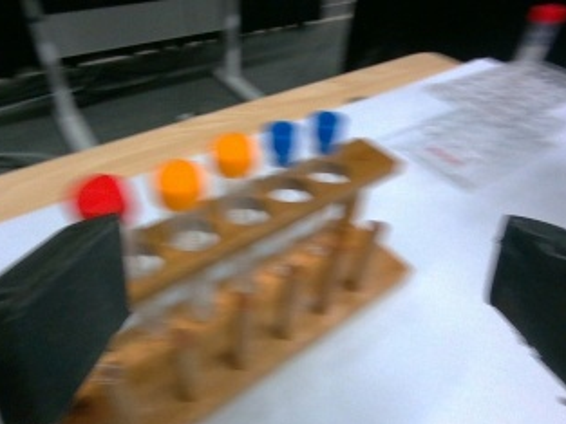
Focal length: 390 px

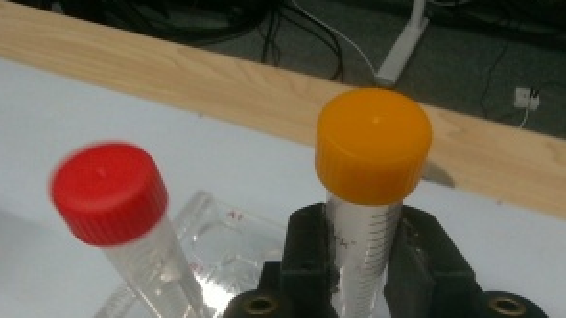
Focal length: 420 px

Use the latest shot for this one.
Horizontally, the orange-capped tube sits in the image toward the right.
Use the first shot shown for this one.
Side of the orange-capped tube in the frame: left.
